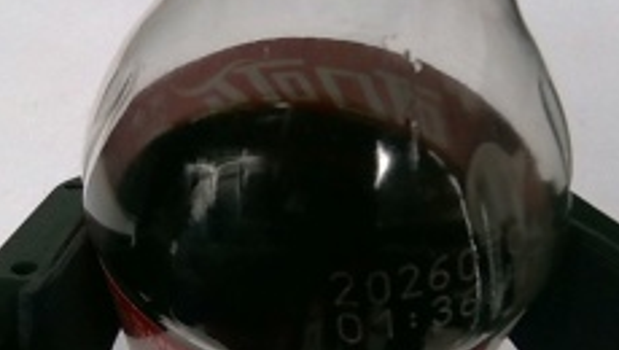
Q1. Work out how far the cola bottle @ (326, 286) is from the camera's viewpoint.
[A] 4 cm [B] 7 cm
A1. [B] 7 cm

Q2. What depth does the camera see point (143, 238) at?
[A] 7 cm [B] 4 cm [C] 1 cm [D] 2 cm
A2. [A] 7 cm

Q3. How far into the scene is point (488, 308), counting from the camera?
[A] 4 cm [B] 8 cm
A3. [B] 8 cm

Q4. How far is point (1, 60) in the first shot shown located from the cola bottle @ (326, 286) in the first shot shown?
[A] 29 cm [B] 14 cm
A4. [A] 29 cm

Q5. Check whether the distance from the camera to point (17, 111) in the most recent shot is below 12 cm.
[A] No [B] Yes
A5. [A] No

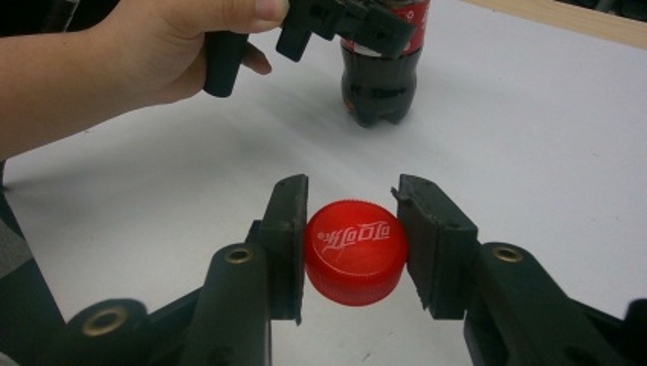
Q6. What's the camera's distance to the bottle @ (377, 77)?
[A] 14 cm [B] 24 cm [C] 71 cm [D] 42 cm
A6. [B] 24 cm

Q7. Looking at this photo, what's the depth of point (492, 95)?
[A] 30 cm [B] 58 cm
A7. [A] 30 cm

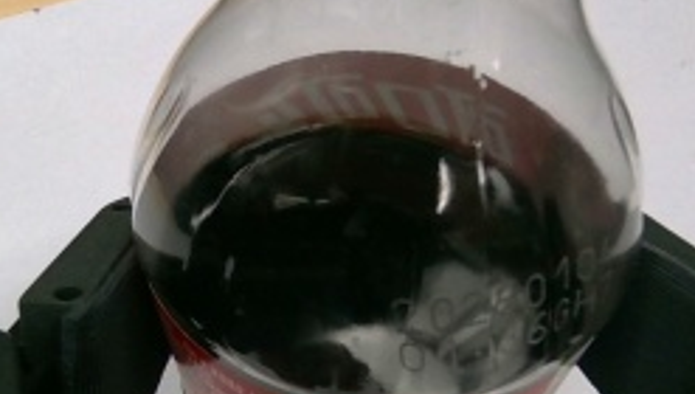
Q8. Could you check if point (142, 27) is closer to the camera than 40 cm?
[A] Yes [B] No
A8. [A] Yes

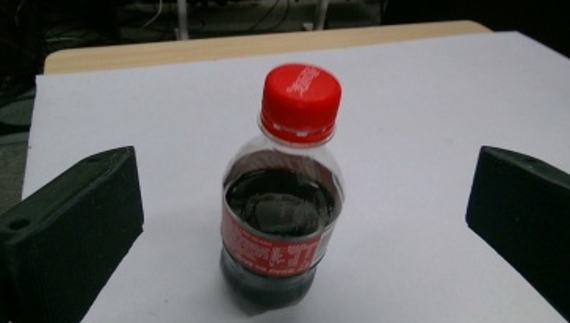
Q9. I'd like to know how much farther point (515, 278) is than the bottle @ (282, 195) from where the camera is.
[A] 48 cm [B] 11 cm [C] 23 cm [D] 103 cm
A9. [B] 11 cm

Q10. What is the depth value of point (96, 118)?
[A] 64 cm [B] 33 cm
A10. [B] 33 cm

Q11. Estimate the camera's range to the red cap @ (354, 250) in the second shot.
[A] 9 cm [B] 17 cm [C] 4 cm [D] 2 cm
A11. [A] 9 cm

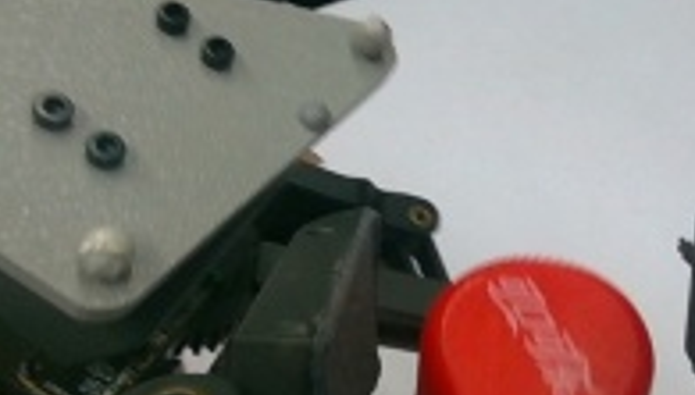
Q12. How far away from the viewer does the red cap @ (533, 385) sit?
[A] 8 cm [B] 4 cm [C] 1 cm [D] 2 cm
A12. [A] 8 cm

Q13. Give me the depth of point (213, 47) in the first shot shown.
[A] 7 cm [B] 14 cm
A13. [A] 7 cm

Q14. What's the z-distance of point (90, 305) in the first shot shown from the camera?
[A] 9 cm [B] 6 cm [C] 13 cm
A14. [A] 9 cm

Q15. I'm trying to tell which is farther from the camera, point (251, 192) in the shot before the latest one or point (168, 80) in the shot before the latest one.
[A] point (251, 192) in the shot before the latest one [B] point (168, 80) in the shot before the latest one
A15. [B] point (168, 80) in the shot before the latest one

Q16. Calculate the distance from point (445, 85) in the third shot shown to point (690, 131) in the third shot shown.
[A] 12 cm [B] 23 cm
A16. [B] 23 cm

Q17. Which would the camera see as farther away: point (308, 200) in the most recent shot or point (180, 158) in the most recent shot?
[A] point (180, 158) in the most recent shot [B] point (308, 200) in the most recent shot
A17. [B] point (308, 200) in the most recent shot

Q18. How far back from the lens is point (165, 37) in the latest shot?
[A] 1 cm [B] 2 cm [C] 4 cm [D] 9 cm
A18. [D] 9 cm

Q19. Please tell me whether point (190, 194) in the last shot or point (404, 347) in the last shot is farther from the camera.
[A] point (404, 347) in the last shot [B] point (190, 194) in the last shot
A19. [A] point (404, 347) in the last shot

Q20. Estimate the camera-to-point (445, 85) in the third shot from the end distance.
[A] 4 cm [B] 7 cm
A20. [B] 7 cm

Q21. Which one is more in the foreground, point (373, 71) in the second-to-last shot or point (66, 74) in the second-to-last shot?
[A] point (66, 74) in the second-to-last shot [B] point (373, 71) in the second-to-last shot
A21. [A] point (66, 74) in the second-to-last shot

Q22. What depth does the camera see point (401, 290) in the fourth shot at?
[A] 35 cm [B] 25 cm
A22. [B] 25 cm

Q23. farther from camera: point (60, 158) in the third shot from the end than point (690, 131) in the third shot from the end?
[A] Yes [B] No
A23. [B] No

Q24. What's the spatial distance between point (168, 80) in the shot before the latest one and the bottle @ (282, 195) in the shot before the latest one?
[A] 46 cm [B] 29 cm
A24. [B] 29 cm

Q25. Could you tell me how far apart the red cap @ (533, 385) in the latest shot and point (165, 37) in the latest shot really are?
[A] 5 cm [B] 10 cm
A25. [A] 5 cm

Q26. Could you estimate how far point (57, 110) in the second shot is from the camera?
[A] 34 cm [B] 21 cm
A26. [B] 21 cm

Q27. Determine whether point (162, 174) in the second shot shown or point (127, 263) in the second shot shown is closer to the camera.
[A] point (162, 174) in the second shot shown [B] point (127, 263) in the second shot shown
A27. [B] point (127, 263) in the second shot shown

